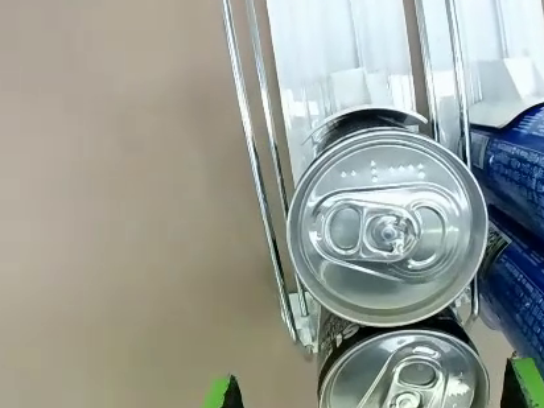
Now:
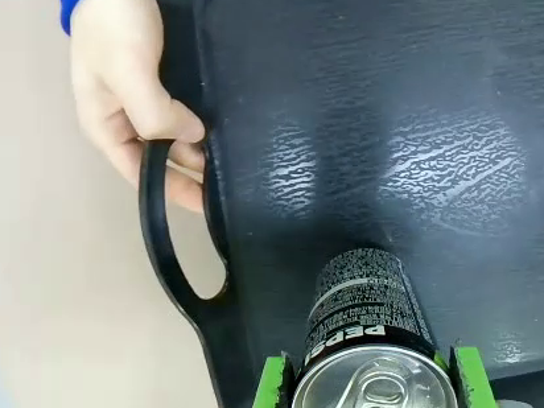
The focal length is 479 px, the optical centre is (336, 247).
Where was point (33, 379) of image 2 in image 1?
out of view
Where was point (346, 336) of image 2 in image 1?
moved
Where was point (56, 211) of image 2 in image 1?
out of view
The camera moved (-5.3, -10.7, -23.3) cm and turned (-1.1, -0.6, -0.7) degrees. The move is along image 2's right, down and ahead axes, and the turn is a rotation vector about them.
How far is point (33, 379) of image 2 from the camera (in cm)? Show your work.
Same point in image 1: out of view, so can't triangulate
Estimated depth ≈ 50.7 cm
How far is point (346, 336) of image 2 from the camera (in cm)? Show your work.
Same point in image 1: it moved, so can't triangulate
Estimated depth ≈ 13.7 cm
